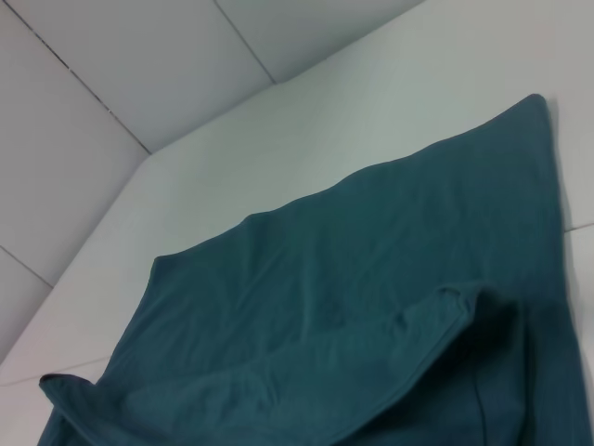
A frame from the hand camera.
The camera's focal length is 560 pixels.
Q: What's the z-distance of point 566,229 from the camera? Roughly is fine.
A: 39 cm
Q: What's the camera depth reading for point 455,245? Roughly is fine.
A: 44 cm
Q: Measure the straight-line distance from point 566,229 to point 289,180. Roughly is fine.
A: 40 cm
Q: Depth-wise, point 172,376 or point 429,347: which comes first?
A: Point 429,347
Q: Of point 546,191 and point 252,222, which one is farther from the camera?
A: Point 252,222
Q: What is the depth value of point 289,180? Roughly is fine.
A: 73 cm
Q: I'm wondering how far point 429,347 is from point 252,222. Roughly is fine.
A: 37 cm
